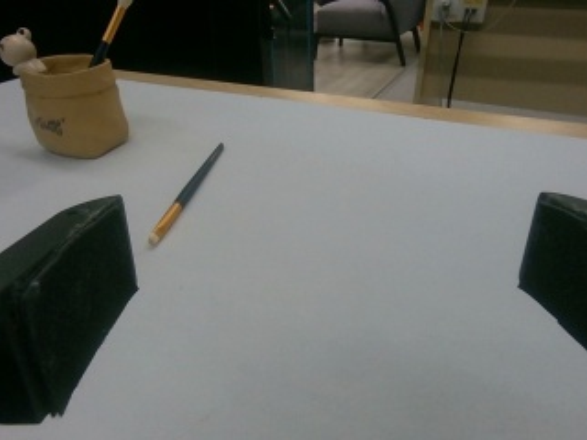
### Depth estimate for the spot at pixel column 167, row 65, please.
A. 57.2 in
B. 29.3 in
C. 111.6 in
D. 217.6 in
A

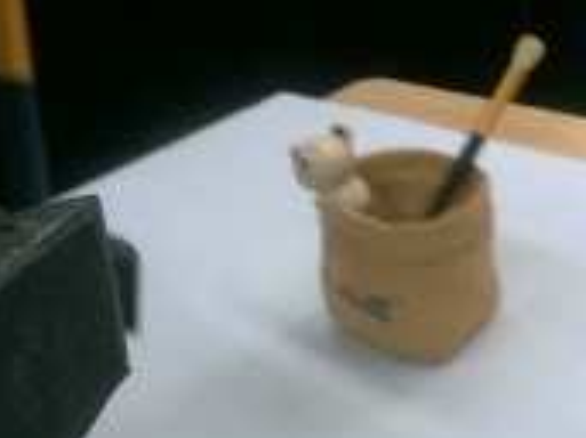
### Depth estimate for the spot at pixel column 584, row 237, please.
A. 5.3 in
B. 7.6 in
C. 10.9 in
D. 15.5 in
D

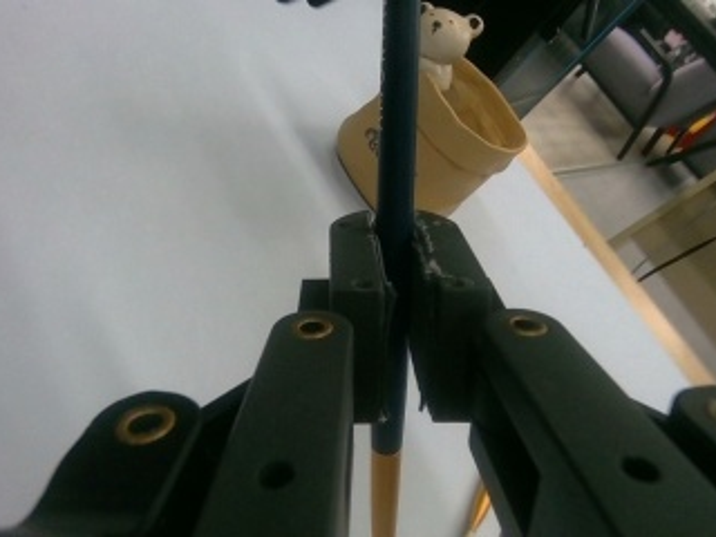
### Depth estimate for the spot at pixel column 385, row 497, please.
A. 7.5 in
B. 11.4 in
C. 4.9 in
C

